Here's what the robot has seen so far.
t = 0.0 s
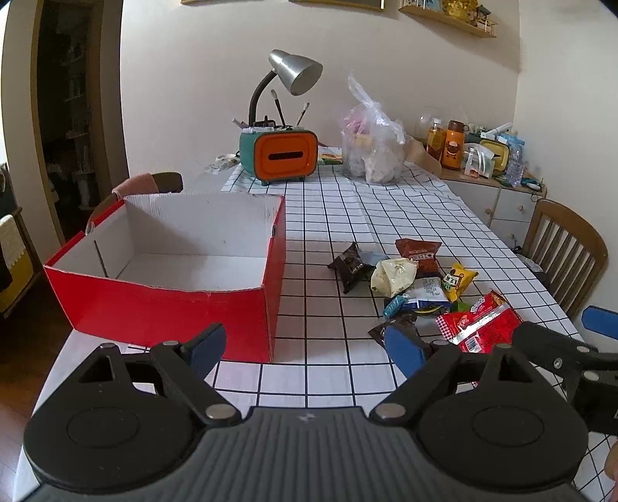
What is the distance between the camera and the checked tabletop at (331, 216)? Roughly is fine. approximately 0.62 m
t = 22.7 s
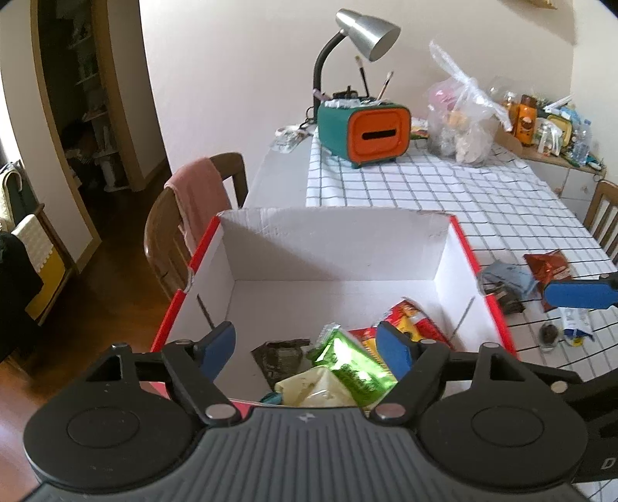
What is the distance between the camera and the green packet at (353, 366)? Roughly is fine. approximately 0.25 m
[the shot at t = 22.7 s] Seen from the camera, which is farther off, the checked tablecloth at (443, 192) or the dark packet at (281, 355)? the checked tablecloth
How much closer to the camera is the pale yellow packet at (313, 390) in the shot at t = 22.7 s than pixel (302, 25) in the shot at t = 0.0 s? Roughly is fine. 0.63 m
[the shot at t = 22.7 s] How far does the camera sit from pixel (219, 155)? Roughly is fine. approximately 0.71 m
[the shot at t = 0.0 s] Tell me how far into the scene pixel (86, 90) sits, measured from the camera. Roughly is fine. approximately 1.73 m
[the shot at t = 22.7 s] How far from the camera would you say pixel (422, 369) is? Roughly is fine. approximately 0.08 m
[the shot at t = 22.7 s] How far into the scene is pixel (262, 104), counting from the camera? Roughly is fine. approximately 0.93 m
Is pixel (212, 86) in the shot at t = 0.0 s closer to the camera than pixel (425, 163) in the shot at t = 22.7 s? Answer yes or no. no
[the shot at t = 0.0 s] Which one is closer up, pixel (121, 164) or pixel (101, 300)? pixel (101, 300)
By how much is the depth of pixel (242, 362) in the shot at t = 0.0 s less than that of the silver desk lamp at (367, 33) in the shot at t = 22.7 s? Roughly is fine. 0.27 m
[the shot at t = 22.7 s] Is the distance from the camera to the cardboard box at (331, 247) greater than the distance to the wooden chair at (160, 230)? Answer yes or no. no
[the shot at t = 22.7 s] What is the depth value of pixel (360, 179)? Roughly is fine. approximately 0.60 m
